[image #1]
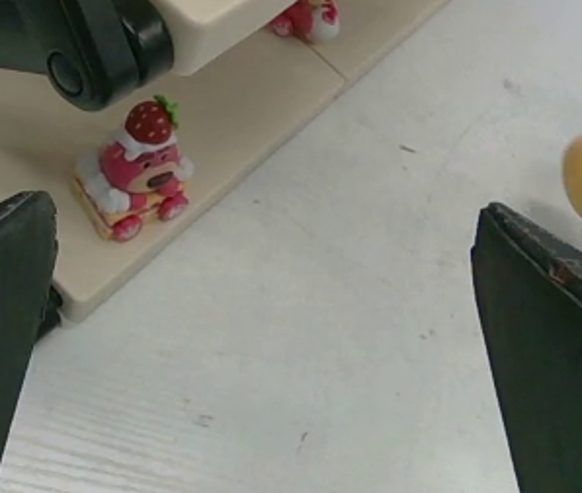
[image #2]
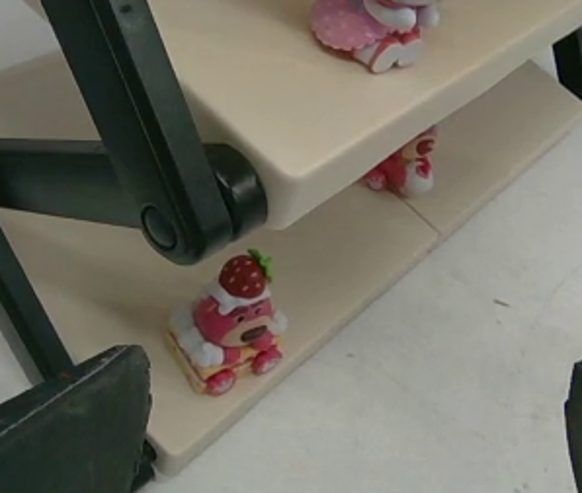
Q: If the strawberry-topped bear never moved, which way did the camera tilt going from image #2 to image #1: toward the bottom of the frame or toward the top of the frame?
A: toward the bottom of the frame
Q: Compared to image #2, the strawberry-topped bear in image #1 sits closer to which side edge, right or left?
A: left
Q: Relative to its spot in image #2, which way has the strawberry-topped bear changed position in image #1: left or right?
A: left
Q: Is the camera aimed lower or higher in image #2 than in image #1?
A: higher
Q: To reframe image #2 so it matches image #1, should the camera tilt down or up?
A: down
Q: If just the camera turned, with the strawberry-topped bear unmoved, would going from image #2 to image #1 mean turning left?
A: no
